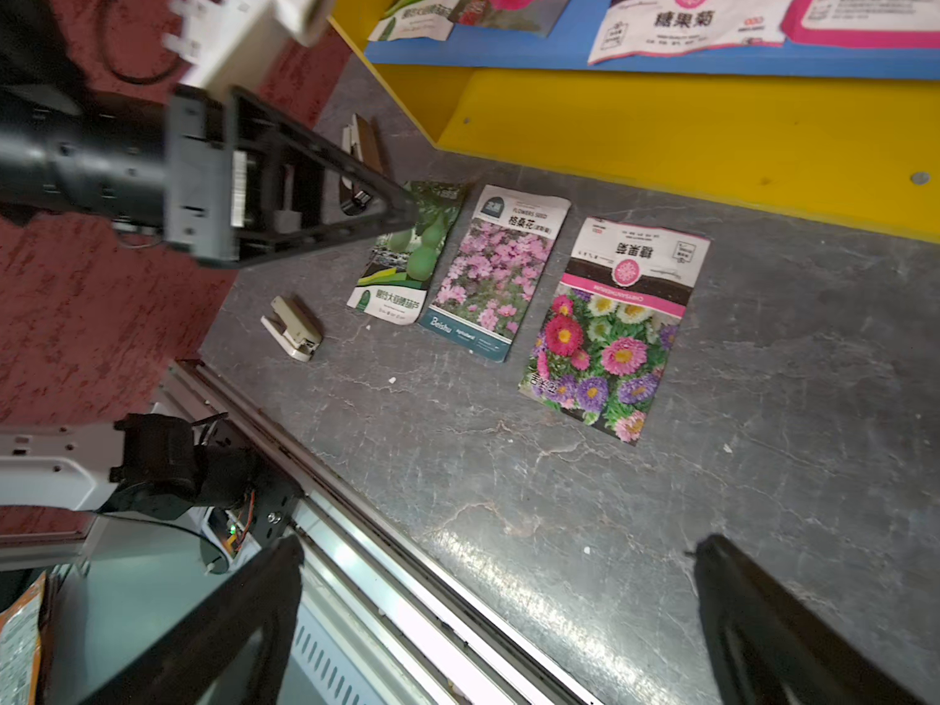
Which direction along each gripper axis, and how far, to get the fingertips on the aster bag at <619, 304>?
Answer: right: 11.1 cm, down: 6.0 cm, forward: 27.5 cm
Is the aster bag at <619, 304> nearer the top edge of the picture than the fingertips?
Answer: yes
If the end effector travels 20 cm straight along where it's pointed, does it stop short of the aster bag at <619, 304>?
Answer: yes
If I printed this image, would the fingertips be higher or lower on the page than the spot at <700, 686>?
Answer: higher
